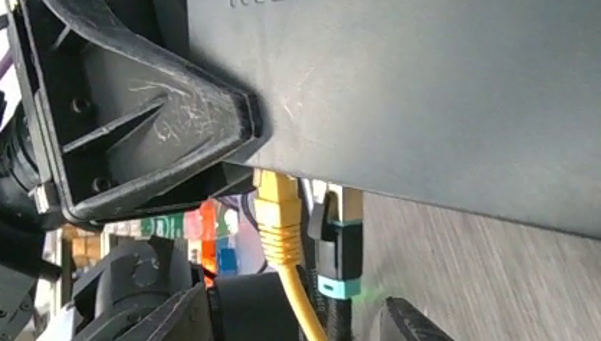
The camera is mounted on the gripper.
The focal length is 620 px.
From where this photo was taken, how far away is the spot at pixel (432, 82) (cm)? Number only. 13.2
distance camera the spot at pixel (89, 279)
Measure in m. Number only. 0.387
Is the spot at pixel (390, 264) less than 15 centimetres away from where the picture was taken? No
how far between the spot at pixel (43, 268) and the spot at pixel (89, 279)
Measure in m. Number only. 0.071
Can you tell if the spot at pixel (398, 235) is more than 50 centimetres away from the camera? No
